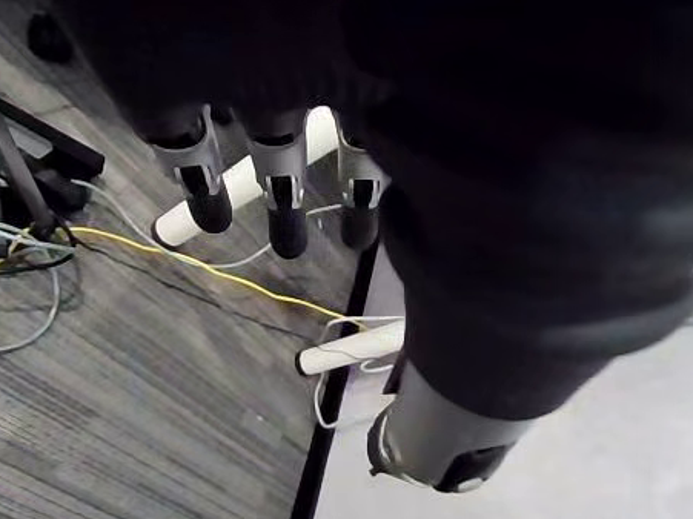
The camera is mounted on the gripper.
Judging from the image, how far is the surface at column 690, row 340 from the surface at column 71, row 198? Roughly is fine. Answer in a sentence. The real-world distance between the surface at column 690, row 340 and the surface at column 71, row 198 is approximately 893mm.
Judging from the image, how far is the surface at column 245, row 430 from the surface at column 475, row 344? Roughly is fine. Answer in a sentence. The real-world distance between the surface at column 245, row 430 and the surface at column 475, row 344 is approximately 796mm.
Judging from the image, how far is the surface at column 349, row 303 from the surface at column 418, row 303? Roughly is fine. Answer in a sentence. The real-world distance between the surface at column 349, row 303 and the surface at column 418, row 303 is approximately 1130mm.
